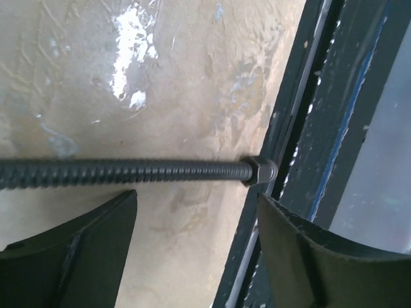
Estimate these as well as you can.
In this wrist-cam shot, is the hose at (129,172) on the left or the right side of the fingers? Left
